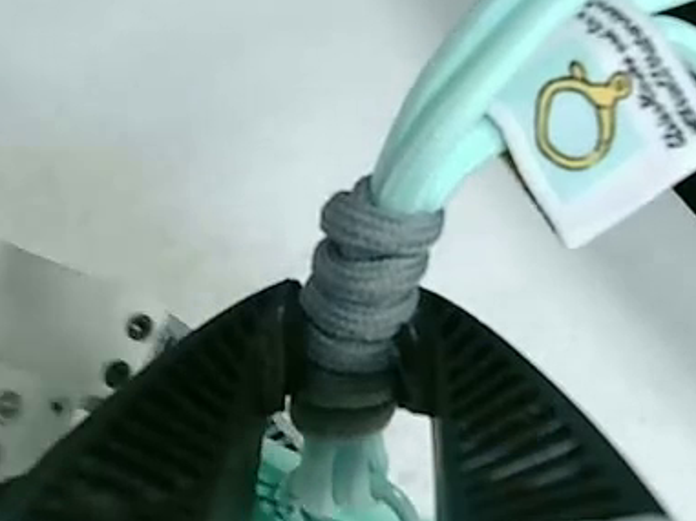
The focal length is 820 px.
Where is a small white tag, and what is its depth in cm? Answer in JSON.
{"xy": [607, 121], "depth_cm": 12.3}
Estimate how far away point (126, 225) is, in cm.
42.9
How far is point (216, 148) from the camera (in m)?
0.47
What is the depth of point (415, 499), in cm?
39.1
